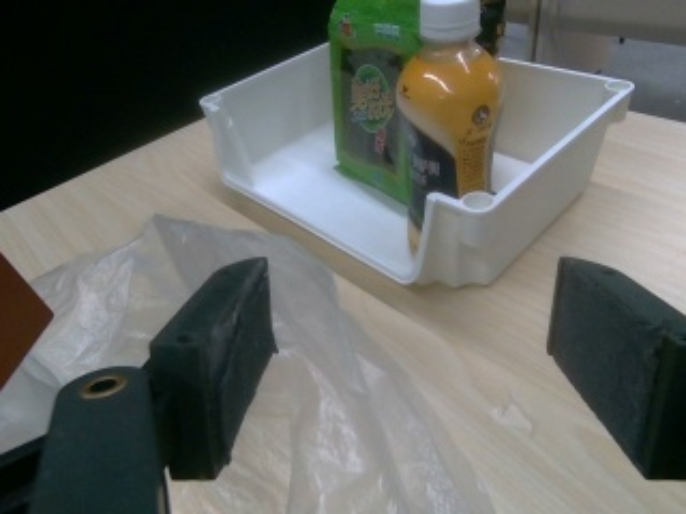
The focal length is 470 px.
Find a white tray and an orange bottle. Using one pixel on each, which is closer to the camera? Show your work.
White tray: pixel (269, 112), depth ≈ 45.1 cm
Orange bottle: pixel (449, 84), depth ≈ 24.1 cm
Compare the depths: 24.1 < 45.1
Closer: orange bottle
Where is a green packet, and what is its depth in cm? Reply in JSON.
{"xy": [374, 26], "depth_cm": 33.2}
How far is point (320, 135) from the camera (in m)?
0.492
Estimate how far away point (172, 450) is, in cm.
6.8
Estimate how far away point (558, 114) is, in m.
0.374
